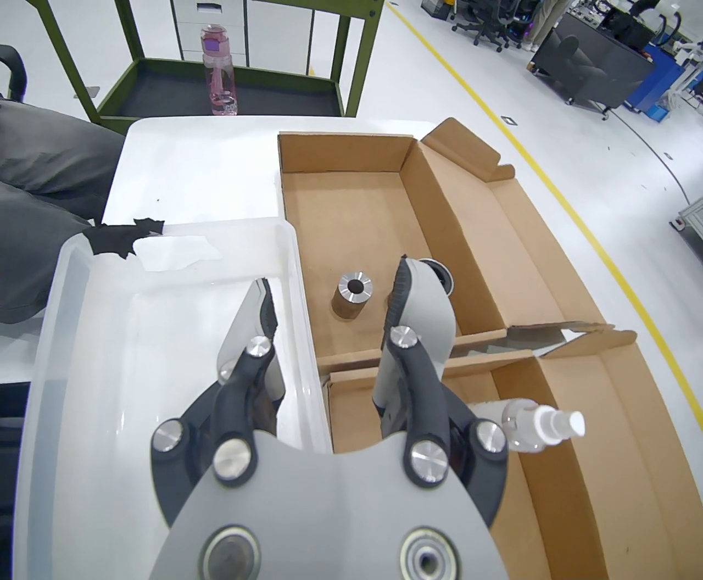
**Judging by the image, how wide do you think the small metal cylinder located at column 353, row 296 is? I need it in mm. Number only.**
36

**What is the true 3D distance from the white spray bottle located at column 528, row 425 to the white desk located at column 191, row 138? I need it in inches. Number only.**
22.8

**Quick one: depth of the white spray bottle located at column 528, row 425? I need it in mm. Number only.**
181

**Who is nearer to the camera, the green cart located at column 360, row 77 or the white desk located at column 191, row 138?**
white desk

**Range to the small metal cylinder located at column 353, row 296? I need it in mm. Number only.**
278

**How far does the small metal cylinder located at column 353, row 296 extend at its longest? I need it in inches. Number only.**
2.4

